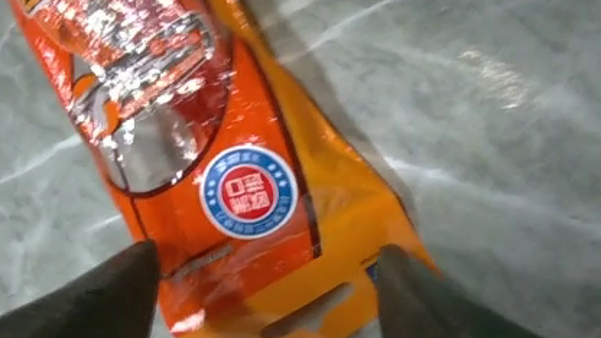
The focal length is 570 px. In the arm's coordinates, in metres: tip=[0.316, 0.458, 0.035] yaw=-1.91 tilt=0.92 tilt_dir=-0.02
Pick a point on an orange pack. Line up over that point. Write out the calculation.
Orange pack: at (267, 218)
Where the gripper would land: (263, 256)
Offset right in the picture ≈ 0.004 m
Offset up in the picture ≈ 0.011 m
Picture right, in the arm's axes = (cos(yaw), sin(yaw)) = (cos(-1.91), sin(-1.91)) = (-0.333, -0.943)
Picture up, in the arm's axes = (-sin(yaw), cos(yaw)) = (0.943, -0.333)
Move = offset right × picture right + offset up × picture up = 0.004 × (-0.333, -0.943) + 0.011 × (0.943, -0.333) = (0.009, -0.007) m
Goal = tip + move = (0.316, 0.458) + (0.009, -0.007) = (0.325, 0.451) m
Length of the move = √(0.009² + (-0.007)²) = 0.011 m
Lined up before moving (within 0.02 m)? 0.011 < 0.02, so yes
